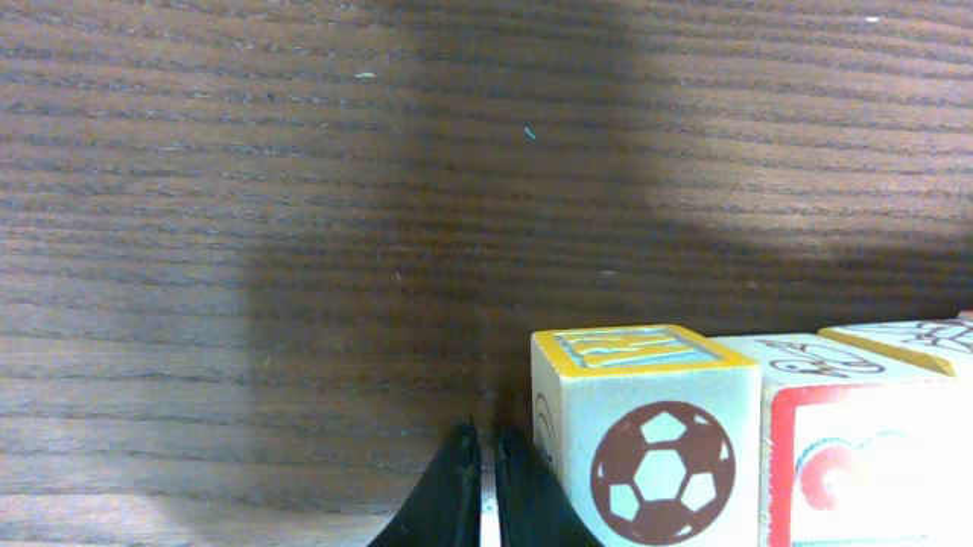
Is the ball block at (931,344) right of the gripper or left of it?
right

